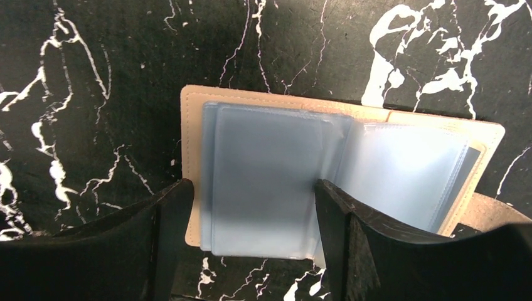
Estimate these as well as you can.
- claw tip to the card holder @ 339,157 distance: 1.9 inches
